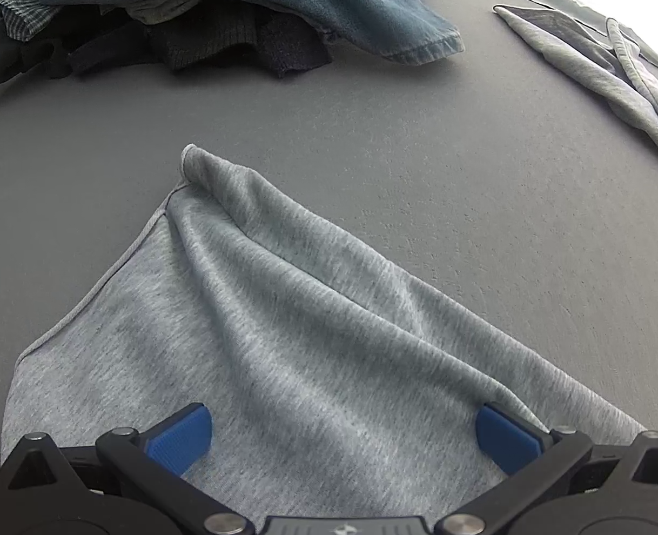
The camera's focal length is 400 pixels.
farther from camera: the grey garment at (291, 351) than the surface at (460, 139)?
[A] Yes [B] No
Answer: B
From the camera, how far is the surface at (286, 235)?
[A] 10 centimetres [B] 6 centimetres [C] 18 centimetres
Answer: C
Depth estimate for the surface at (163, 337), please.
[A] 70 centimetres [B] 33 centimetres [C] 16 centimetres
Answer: C
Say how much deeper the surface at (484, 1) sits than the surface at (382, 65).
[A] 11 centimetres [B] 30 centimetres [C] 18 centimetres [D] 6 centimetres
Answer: A
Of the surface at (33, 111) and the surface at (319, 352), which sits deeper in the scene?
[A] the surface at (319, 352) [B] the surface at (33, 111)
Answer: B
